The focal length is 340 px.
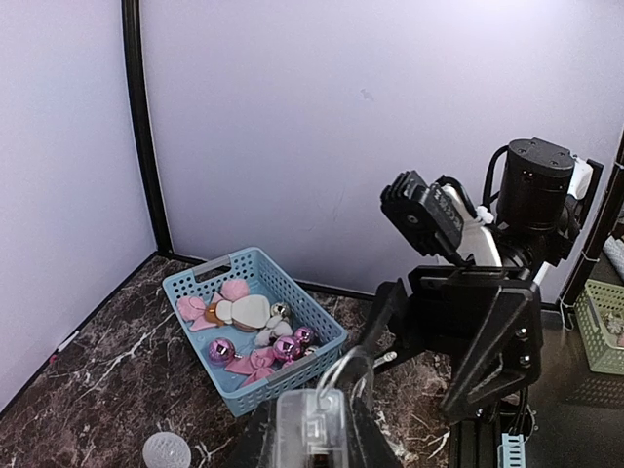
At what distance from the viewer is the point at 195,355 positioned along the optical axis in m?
0.543

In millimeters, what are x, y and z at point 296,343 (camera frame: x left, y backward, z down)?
(11, -528, 177)

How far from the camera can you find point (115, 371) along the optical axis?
0.491 meters

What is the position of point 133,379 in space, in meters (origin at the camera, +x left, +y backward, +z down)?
(0.292, -0.484, 0.247)

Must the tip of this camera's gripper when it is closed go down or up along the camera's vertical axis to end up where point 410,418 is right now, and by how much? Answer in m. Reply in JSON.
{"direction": "down", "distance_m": 0.224}

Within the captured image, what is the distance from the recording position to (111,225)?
0.674 meters

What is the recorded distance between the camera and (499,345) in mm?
149

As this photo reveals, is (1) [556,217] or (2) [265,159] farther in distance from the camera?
(2) [265,159]

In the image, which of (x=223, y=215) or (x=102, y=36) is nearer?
(x=102, y=36)

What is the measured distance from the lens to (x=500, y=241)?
0.237m

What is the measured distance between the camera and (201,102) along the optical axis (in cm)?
63.9

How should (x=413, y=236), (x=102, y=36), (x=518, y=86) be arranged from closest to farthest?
(x=413, y=236)
(x=518, y=86)
(x=102, y=36)

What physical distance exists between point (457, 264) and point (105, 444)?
0.526 m

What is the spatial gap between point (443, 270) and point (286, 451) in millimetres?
194

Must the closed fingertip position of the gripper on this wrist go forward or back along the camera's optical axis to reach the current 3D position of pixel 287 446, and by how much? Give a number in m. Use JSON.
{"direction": "back", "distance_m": 0.021}

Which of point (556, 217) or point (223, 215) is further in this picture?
point (223, 215)

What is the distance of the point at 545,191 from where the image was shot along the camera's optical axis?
19.4 cm

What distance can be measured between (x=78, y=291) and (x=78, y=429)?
308mm

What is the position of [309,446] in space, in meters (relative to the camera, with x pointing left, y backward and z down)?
(-0.001, -0.071, 0.052)

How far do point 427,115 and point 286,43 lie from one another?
11.06 inches

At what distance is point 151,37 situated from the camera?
58.8 cm

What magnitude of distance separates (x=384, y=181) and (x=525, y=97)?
0.309 metres

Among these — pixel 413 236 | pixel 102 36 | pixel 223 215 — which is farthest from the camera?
pixel 223 215

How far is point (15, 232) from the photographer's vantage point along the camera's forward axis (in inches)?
16.91

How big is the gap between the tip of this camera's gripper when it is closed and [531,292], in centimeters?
13.7

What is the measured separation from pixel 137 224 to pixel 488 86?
814 mm

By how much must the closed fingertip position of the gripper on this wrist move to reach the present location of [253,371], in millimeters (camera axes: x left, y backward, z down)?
(82, -406, 163)
